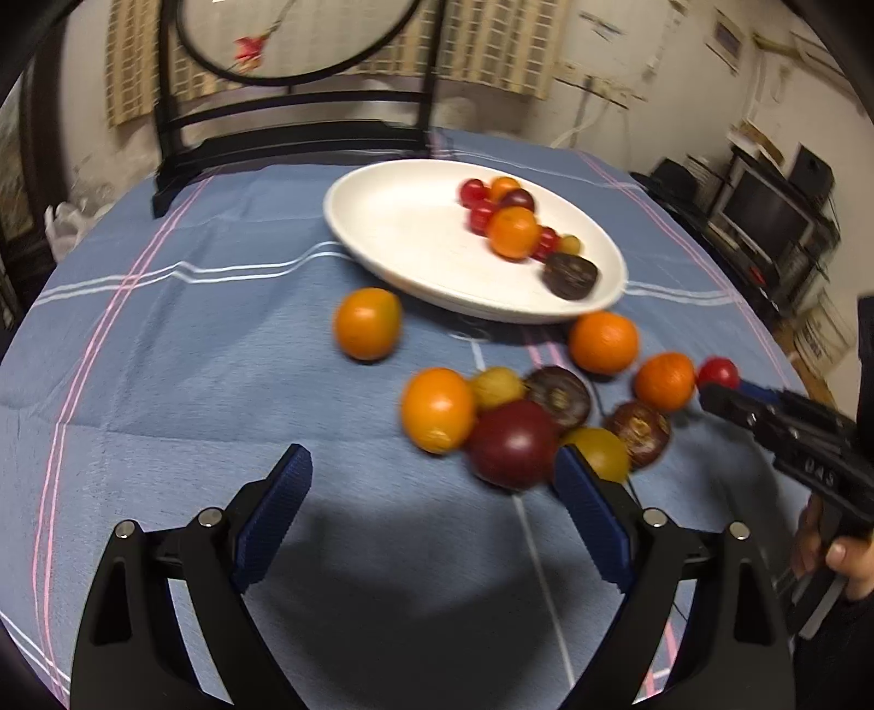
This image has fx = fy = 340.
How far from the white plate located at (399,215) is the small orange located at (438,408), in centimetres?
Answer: Looks like 20.7 centimetres.
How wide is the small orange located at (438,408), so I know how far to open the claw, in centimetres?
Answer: Around 3.3 centimetres across.
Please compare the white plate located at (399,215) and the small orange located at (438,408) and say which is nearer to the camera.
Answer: I'd say the small orange.
